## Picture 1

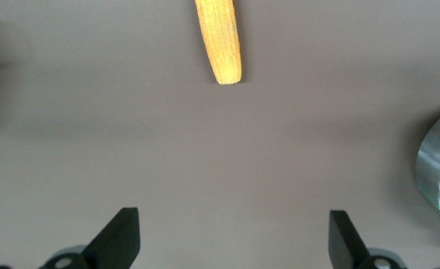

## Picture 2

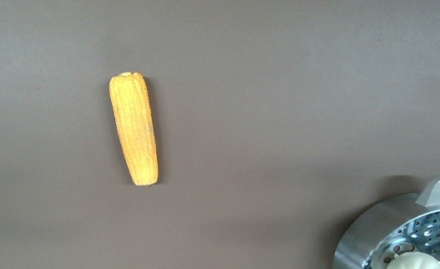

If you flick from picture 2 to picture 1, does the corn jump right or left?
right

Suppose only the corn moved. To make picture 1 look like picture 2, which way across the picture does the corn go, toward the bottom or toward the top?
toward the bottom

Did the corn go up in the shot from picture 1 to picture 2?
no

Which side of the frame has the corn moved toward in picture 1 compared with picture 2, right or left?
right

